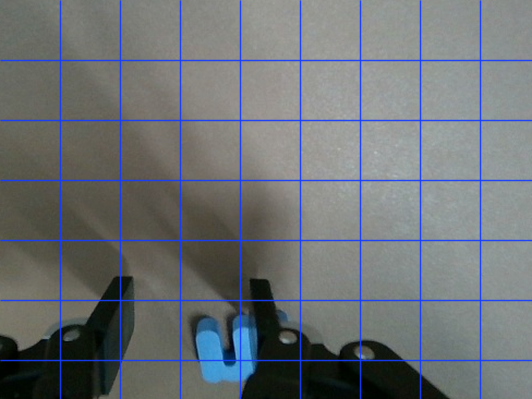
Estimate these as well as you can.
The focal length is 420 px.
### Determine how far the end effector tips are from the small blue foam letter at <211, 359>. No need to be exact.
2cm.

